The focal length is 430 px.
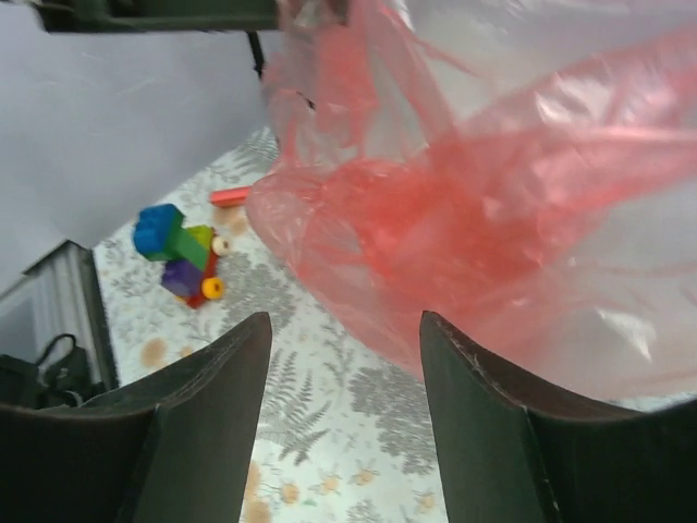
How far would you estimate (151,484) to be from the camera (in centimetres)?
6.2

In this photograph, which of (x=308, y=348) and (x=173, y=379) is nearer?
(x=173, y=379)

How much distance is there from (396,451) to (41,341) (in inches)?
22.35

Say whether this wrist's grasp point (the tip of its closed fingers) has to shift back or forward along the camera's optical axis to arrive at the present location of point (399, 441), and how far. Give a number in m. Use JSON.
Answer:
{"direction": "forward", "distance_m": 0.259}

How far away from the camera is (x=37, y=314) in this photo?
67.6 centimetres

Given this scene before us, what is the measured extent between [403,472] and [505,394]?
35.8 cm

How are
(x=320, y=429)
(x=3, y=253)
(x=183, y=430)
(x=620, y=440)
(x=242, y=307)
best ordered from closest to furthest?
(x=620, y=440), (x=183, y=430), (x=320, y=429), (x=242, y=307), (x=3, y=253)

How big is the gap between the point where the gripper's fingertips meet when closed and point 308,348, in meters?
0.348

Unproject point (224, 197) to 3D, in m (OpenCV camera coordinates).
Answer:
(-0.179, -0.099, 0.618)

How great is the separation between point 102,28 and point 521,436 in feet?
0.561

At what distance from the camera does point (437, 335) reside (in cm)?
12.5

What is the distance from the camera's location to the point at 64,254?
725 mm

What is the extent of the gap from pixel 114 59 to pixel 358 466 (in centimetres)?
59.8

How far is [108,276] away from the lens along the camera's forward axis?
65.9 centimetres

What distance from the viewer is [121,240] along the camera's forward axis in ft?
2.256

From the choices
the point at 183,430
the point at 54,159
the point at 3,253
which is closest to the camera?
the point at 183,430

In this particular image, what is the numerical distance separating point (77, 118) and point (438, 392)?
678mm

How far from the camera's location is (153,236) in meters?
0.476

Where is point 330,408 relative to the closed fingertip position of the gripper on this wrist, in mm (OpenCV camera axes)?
(-18, 128, 296)

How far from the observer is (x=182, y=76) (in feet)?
2.079

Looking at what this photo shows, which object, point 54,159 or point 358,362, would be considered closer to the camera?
point 358,362

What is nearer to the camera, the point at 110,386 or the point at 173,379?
the point at 173,379

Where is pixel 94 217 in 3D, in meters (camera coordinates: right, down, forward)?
(-0.431, -0.083, 0.717)

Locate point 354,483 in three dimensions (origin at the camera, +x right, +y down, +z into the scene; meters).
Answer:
(0.005, 0.206, 0.404)

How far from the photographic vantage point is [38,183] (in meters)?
0.635

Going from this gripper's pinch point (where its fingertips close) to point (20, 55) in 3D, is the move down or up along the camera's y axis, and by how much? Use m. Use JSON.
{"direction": "up", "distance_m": 0.279}

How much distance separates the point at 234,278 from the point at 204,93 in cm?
31.2
